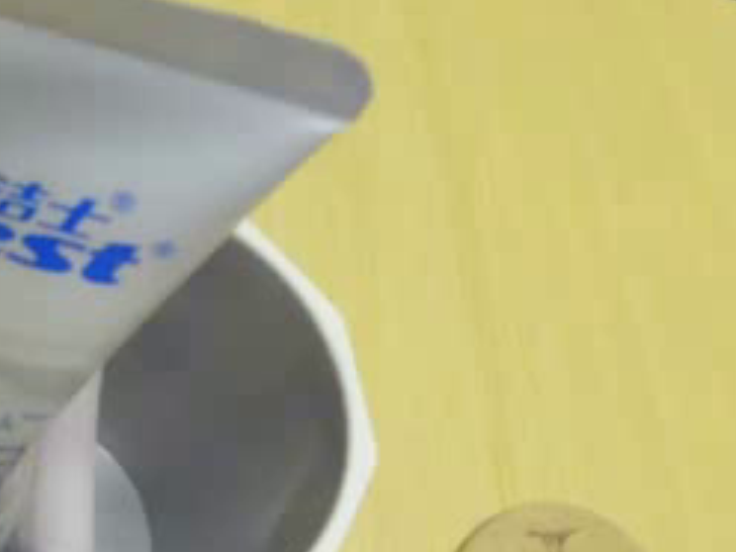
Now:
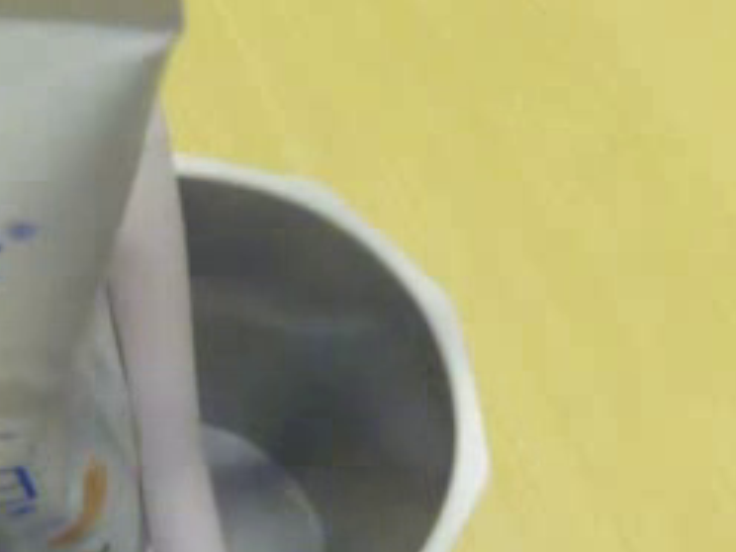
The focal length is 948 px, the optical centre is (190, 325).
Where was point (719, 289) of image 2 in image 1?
out of view
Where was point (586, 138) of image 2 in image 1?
out of view
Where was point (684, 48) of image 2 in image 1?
out of view
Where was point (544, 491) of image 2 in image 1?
out of view
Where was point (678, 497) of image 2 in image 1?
out of view
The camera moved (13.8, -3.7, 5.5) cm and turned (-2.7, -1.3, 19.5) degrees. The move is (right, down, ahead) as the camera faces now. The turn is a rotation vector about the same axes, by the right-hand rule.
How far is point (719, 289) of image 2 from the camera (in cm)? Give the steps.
Match in image 1: out of view, so can't triangulate
Depth by eye ≈ 30.2 cm
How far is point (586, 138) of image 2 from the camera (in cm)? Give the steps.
Match in image 1: out of view, so can't triangulate
Depth by eye ≈ 33.0 cm
